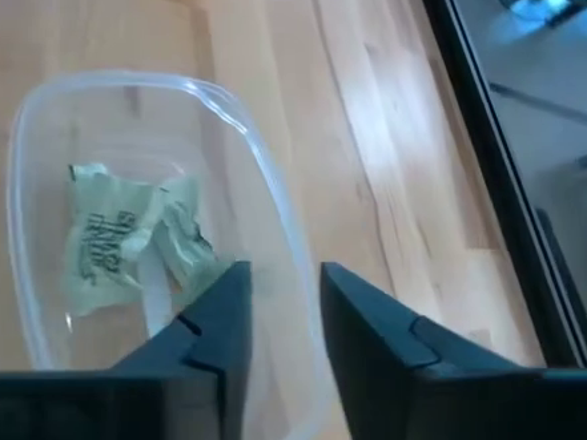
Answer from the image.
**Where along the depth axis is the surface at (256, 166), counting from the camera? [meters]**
~0.233 meters

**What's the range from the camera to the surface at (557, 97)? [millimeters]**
~2643 millimeters

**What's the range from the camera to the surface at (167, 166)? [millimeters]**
~203 millimeters

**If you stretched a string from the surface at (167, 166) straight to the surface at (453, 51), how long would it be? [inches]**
~11.5 inches

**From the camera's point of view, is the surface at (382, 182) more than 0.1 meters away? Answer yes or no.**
yes

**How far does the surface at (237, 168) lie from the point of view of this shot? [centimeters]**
~22.6 centimeters

